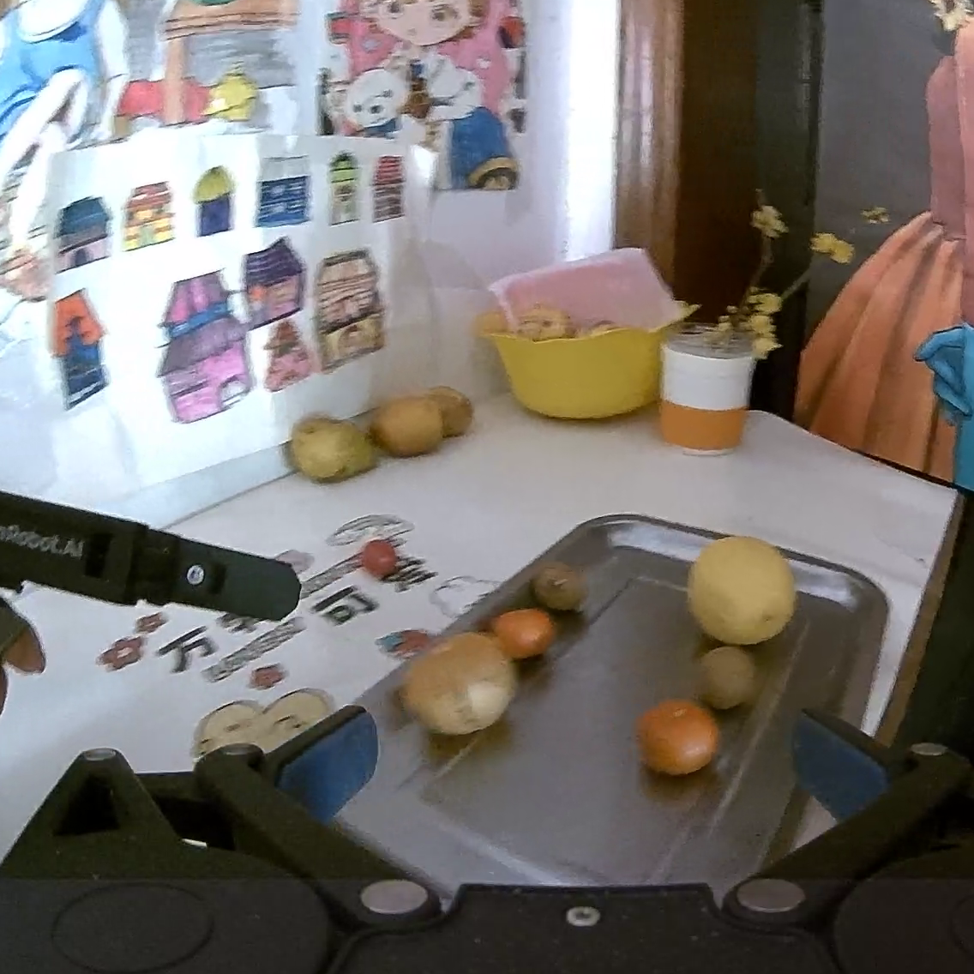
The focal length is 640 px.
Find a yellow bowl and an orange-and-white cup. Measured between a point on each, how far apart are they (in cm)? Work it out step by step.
Yellow bowl: pixel (602, 375), depth ≈ 56.5 cm
Orange-and-white cup: pixel (706, 378), depth ≈ 52.5 cm
Offset across the image ≈ 8.9 cm
Depth offset = 56.5 - 52.5 = 4.0 cm
Distance = sqrt(offset across the image^2 + depth offset^2) = sqrt(8.9^2 + 4.0^2) = 9.8 cm
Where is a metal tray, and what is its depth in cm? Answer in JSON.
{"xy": [544, 796], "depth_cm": 24.9}
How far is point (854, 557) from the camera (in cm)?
41.9
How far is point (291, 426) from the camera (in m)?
0.487
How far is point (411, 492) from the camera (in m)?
0.488
